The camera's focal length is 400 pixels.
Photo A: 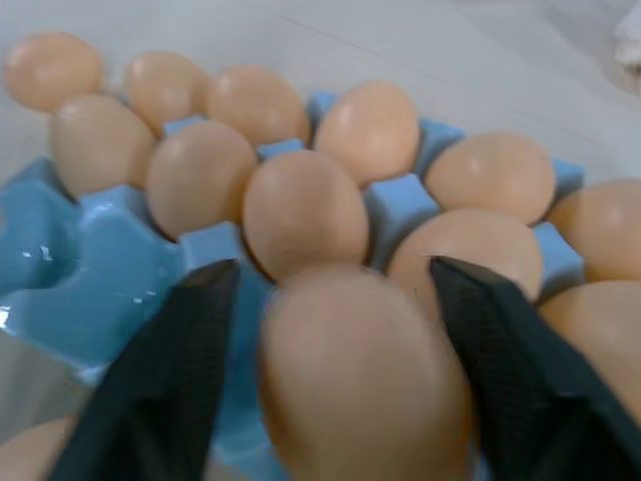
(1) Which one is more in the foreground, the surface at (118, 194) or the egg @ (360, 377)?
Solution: the egg @ (360, 377)
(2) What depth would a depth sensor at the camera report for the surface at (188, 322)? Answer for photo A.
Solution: ~6.7 cm
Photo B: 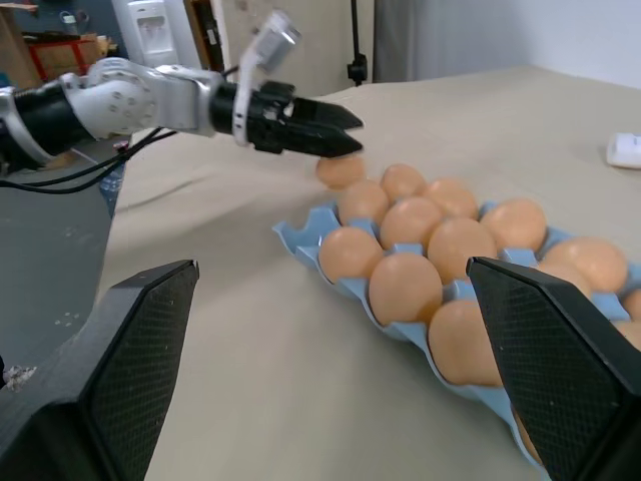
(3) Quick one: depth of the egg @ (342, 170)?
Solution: ~37.4 cm
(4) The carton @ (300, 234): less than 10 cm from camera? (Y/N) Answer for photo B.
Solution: N
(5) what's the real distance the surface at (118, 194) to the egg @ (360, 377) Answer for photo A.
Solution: ~11.0 cm
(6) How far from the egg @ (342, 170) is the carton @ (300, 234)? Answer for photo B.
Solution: ~10.5 cm
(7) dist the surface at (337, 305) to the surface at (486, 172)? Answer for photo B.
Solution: ~25.9 cm
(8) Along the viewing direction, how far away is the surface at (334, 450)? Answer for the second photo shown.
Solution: ~18.9 cm
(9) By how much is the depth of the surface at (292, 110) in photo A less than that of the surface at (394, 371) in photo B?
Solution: 5.2 cm
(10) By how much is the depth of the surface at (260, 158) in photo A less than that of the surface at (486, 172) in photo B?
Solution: 27.1 cm
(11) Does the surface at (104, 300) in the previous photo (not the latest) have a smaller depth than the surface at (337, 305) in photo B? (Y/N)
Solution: Y
